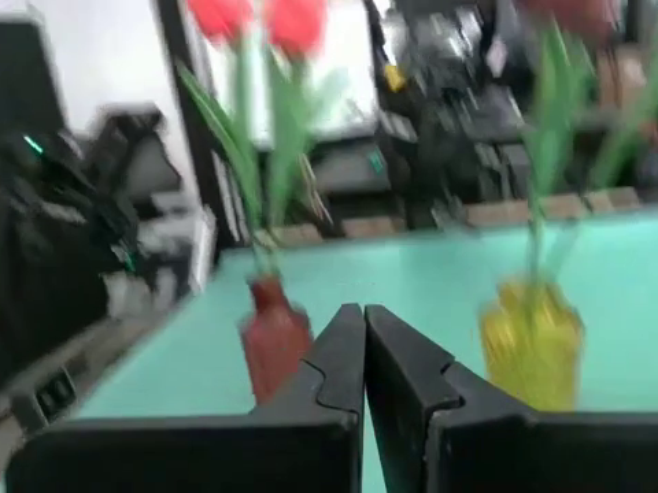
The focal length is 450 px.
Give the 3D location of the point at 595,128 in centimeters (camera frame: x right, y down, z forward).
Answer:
(59.7, -26.6, 99.2)

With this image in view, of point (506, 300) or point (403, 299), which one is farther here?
point (403, 299)

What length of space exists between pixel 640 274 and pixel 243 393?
48.1cm

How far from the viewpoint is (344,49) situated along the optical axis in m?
3.175

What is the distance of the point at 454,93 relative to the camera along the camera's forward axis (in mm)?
554

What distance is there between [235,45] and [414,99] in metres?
0.337

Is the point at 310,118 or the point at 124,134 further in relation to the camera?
the point at 124,134

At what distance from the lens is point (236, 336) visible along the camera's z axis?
543 millimetres

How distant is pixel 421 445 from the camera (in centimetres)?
6.4

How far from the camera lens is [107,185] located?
2.802ft

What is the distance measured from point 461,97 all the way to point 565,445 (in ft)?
1.893

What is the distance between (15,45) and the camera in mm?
2187

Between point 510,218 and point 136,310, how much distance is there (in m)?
1.465

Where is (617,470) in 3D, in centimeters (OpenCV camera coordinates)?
(2.3, 1.8, 3.6)

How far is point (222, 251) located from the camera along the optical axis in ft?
2.705

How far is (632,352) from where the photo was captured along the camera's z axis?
0.397 meters

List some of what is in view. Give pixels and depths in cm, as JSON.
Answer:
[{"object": "yellow vase", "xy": [532, 340], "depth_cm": 31.1}]

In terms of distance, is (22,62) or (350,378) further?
(22,62)
